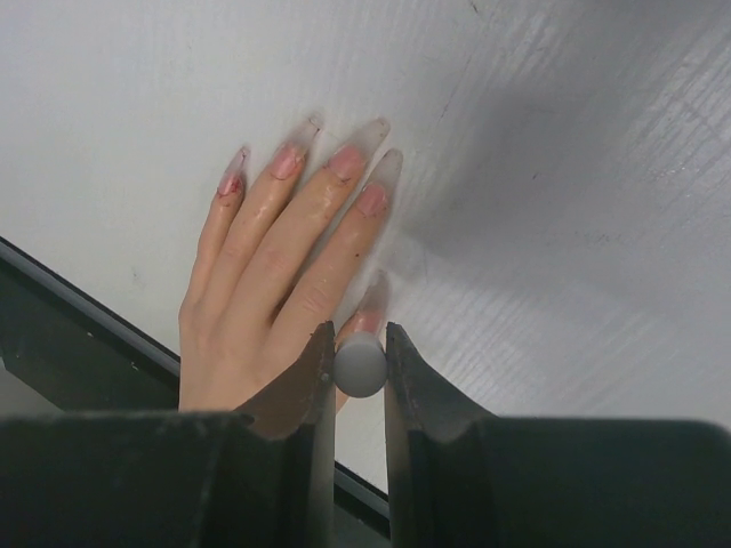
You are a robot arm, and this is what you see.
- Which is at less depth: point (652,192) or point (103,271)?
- Point (652,192)
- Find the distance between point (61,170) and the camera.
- 0.225 m
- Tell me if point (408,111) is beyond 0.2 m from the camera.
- No
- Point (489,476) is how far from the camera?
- 0.032 m
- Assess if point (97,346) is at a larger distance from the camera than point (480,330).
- Yes
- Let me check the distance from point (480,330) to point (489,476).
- 0.141 m
